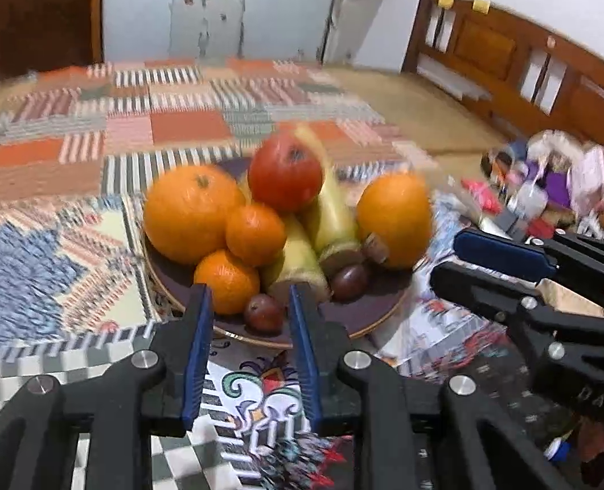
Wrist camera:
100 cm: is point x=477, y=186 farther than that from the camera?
no
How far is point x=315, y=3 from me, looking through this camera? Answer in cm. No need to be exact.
about 184 cm
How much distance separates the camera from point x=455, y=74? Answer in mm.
about 1344 mm
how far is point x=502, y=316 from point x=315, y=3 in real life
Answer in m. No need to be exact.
about 2.31 m
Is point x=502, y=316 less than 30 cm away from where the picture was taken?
yes
